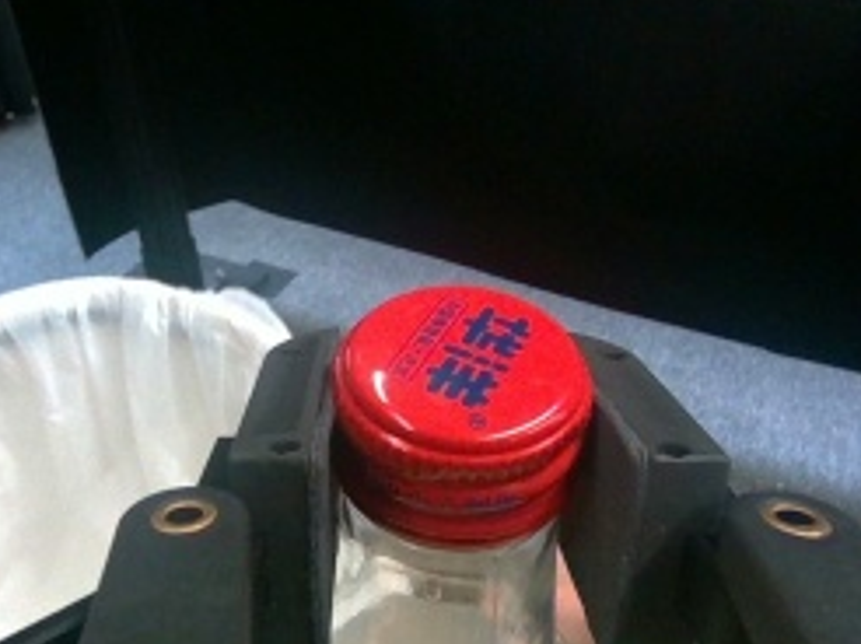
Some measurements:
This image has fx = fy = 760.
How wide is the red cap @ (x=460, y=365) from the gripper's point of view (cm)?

2.9 centimetres

